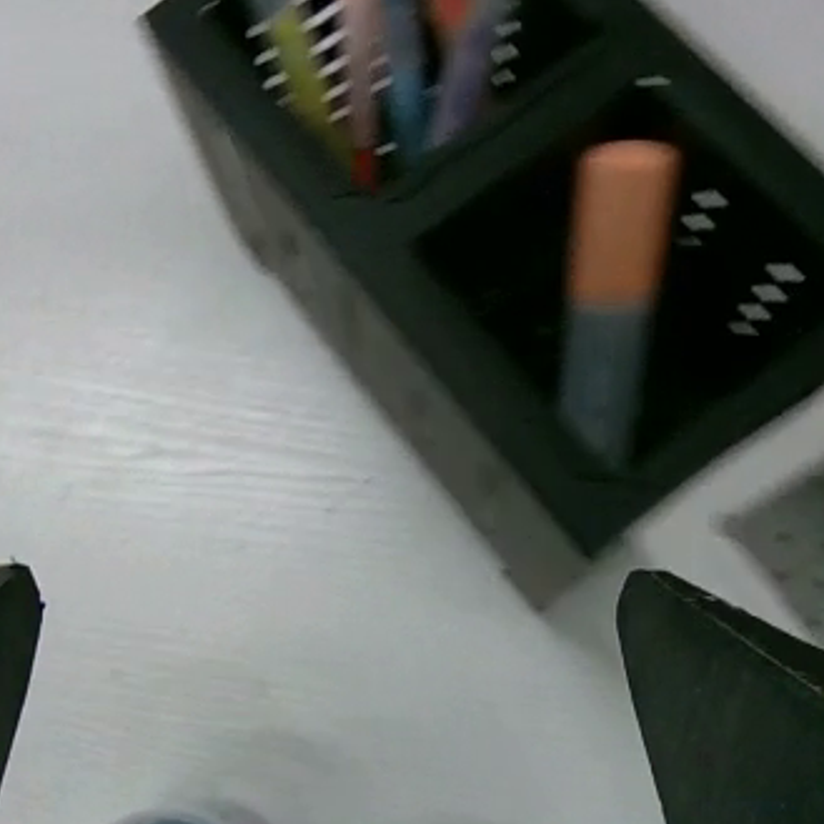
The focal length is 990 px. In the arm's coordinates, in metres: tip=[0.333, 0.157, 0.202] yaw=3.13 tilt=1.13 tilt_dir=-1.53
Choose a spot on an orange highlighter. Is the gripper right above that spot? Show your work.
Orange highlighter: pixel (619, 269)
Spot straight below the gripper: (398, 667)
Offset right in the picture ≈ 0.067 m
Offset up in the picture ≈ 0.098 m
Picture right, in the arm's axes = (cos(yaw), sin(yaw)) = (cos(3.13), sin(3.13)) = (-1.000, 0.012)
Picture up, in the arm's axes = (-sin(yaw), cos(yaw)) = (-0.012, -1.000)
Move = offset right * picture right + offset up * picture up = 0.067 * (-1.000, 0.012) + 0.098 * (-0.012, -1.000) = (-0.068, -0.097) m
Goal = tip + move = (0.333, 0.157) + (-0.068, -0.097) = (0.265, 0.060) m
Length of the move = sqrt((-0.068)^2 + (-0.097)^2) = 0.118 m
Lined up (within 0.02 m)? 0.118 >= 0.02, so no
